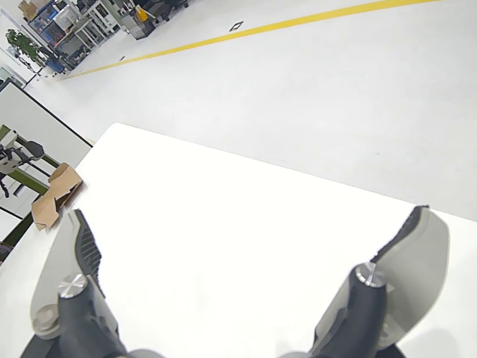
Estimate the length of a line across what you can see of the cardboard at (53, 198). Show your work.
True size ≈ 16.8 cm
Endpoints: (36, 225), (73, 168)
Size in pixels = √((73 − 36)² + (225 − 168)²) = 68 px
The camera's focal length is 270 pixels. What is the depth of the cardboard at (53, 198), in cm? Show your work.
Depth = focal length × true size / size in pixels = 270 × 16.8 / 68 = 66.7 cm
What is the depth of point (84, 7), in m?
4.420
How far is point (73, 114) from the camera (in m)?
3.555
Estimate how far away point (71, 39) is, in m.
4.756
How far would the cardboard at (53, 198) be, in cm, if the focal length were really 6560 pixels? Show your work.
Depth = focal length × true size / size in pixels = 6560 × 16.8 / 68 = 1620.7 cm
